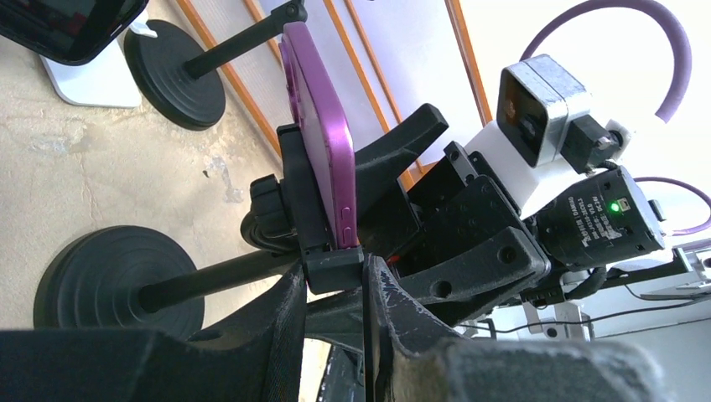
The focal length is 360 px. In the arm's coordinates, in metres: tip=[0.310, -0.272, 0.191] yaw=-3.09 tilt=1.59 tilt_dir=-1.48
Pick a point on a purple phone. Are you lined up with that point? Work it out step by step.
Purple phone: pixel (317, 109)
Spot straight below the gripper: (66, 354)
Error right in the image ~ -0.065 m (measured parallel to the ground, though from here the point appears right of the landing spot)
Error up in the image ~ 0.000 m
Image right, in the arm's axes = (cos(yaw), sin(yaw)) = (cos(-3.09), sin(-3.09)) = (-0.999, -0.052)
Image up, in the arm's axes = (-sin(yaw), cos(yaw)) = (0.052, -0.999)
Move = error right * image right + error up * image up = -0.065 * (-0.999, -0.052) + 0.000 * (0.052, -0.999) = (0.065, 0.003) m
New position = tip + move = (0.310, -0.272) + (0.065, 0.003) = (0.375, -0.269) m
Length of the move = sqrt(0.065**2 + 0.003**2) = 0.065 m
Lined up (within 0.02 m)? 0.065 >= 0.02, so no
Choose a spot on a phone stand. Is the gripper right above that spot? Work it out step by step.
Phone stand: pixel (173, 67)
Spot straight below the gripper: (66, 354)
Error right in the image ~ -0.059 m (measured parallel to the ground, though from here the point appears right of the landing spot)
Error up in the image ~ 0.250 m
Image right, in the arm's axes = (cos(yaw), sin(yaw)) = (cos(-3.09), sin(-3.09)) = (-0.999, -0.052)
Image up, in the arm's axes = (-sin(yaw), cos(yaw)) = (0.052, -0.999)
Move = error right * image right + error up * image up = -0.059 * (-0.999, -0.052) + 0.250 * (0.052, -0.999) = (0.072, -0.247) m
New position = tip + move = (0.310, -0.272) + (0.072, -0.247) = (0.382, -0.519) m
Length of the move = sqrt(0.072**2 + (-0.247)**2) = 0.257 m
Lined up (within 0.02 m)? 0.257 >= 0.02, so no
